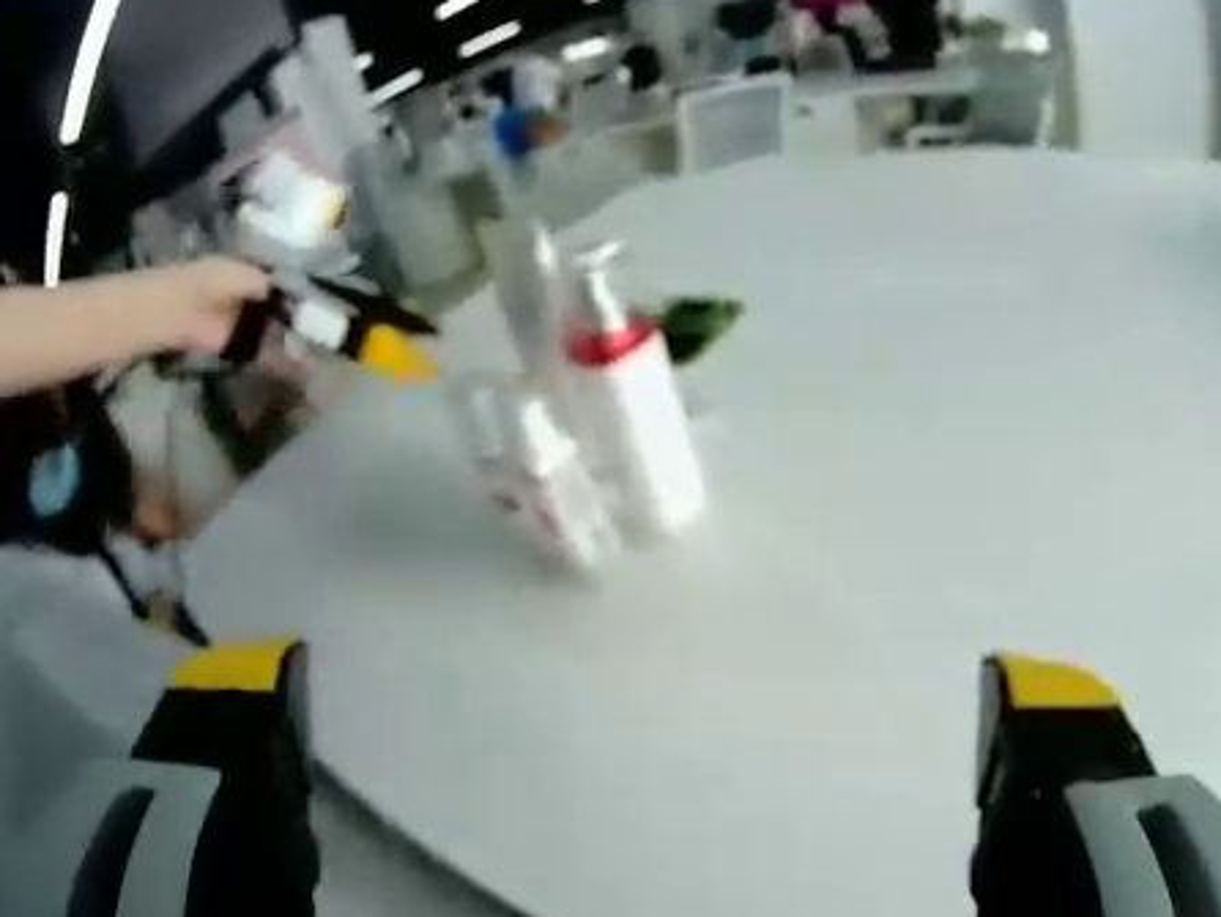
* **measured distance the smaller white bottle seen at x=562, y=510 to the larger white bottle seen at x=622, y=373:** 73 mm
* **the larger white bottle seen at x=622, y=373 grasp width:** 49 mm
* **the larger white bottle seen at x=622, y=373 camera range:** 265 mm
